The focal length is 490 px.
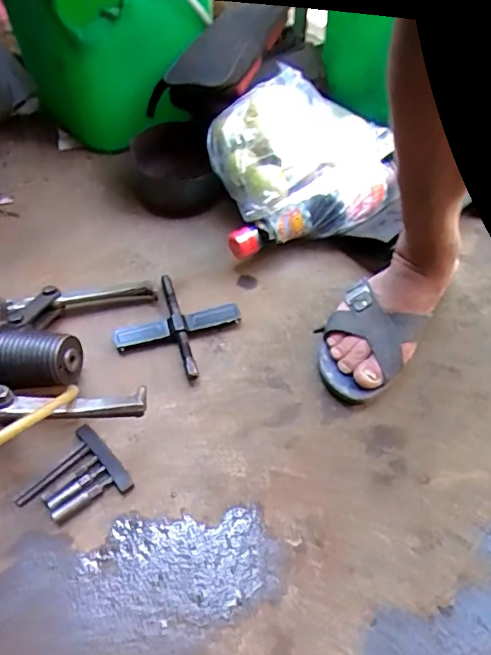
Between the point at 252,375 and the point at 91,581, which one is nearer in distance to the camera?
the point at 91,581

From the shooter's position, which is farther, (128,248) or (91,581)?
(128,248)

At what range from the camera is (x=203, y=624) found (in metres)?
0.409

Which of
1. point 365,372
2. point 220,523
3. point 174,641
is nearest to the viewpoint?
point 174,641

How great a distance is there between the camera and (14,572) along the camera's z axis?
16.69 inches

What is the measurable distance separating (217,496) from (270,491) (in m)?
0.051

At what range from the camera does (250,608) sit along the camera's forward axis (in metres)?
0.416

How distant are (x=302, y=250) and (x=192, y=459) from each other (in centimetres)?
28.0

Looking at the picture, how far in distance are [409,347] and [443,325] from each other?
7.1 centimetres

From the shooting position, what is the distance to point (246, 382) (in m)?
0.524

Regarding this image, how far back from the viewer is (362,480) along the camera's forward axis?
18.61 inches

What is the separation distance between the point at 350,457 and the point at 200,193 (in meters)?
0.376

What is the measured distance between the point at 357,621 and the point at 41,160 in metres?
0.628

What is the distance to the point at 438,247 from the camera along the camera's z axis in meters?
0.477

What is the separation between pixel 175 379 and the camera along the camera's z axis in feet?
1.692

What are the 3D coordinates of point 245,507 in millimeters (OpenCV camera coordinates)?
(0, 167, 458)

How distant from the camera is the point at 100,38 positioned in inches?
18.03

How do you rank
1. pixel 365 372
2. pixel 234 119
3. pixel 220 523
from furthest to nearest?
pixel 234 119 → pixel 365 372 → pixel 220 523

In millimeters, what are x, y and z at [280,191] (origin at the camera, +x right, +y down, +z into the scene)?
(39, -151, 548)

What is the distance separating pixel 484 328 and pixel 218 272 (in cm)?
31.1

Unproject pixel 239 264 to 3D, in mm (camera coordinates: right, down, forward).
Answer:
(-7, -75, 586)

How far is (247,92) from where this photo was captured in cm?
55.8

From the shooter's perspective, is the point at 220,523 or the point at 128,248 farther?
the point at 128,248
